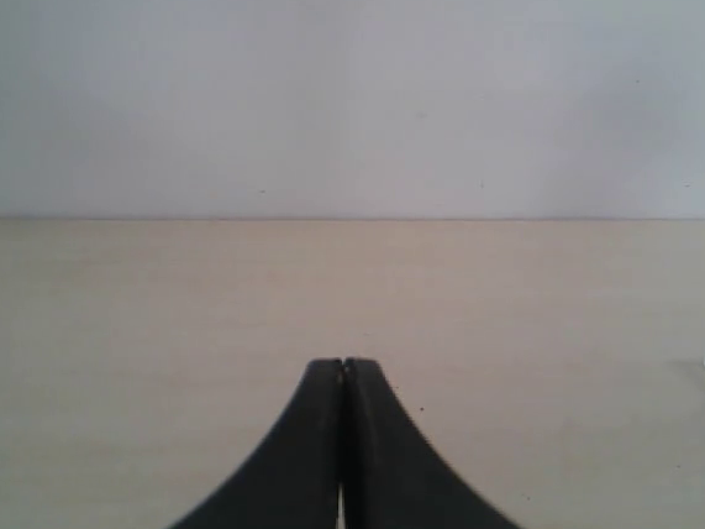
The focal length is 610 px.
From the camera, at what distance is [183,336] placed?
47.8 centimetres

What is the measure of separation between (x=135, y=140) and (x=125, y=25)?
0.367ft

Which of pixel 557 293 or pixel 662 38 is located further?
pixel 662 38

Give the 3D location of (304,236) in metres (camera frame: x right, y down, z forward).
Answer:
(-0.052, -0.030, 0.648)

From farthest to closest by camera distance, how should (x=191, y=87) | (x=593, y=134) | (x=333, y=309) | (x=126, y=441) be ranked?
(x=593, y=134), (x=191, y=87), (x=333, y=309), (x=126, y=441)

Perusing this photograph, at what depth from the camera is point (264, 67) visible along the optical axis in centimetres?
59.7

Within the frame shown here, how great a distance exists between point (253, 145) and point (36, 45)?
0.220m

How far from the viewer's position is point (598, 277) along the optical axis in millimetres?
602

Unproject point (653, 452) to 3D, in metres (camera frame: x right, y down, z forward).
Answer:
(0.189, 0.118, 0.393)

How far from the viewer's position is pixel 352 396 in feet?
0.328

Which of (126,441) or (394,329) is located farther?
(394,329)

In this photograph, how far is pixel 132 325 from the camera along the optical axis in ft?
1.602

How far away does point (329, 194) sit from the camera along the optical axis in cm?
67.5

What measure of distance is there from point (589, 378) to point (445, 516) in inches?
16.79

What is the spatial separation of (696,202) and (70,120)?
71.1cm

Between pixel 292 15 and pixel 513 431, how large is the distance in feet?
1.378

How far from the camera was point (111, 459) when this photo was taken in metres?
0.366

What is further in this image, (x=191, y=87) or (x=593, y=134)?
(x=593, y=134)

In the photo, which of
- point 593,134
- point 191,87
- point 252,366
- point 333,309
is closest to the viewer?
point 252,366

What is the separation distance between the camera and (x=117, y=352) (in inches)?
17.97

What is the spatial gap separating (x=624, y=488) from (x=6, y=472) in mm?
357

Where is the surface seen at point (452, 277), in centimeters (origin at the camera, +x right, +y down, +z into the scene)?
(9.6, 1.2, 58.3)

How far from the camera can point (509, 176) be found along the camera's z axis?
69.2 cm
